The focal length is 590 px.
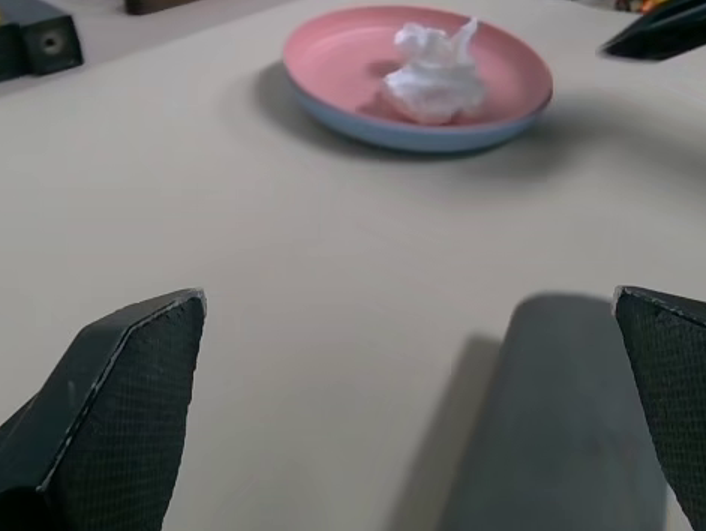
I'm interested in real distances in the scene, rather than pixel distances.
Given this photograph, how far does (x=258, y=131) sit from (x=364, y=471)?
0.255m

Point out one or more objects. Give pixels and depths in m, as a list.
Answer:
- light blue plate [405, 141]: 0.358 m

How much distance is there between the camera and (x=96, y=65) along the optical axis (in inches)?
18.63

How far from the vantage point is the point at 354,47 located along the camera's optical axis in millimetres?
480

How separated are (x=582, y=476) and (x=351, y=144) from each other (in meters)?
0.262

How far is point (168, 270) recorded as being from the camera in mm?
279

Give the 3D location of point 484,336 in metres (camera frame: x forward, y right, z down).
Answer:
(0.255, 0.057, 0.031)

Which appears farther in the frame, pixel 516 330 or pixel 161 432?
pixel 516 330

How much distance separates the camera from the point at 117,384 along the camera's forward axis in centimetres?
6.9

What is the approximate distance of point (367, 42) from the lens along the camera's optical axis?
486 mm

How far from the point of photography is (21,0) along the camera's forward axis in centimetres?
47.4

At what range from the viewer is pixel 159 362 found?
0.082 metres

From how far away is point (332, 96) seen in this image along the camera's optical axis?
16.33 inches

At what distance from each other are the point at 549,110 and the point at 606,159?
7.3 cm

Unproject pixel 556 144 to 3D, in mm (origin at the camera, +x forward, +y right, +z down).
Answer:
(390, 135, -80)

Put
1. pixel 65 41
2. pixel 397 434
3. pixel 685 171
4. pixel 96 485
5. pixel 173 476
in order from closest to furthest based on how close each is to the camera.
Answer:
pixel 96 485 < pixel 173 476 < pixel 397 434 < pixel 685 171 < pixel 65 41

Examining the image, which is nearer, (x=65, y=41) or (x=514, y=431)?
(x=514, y=431)
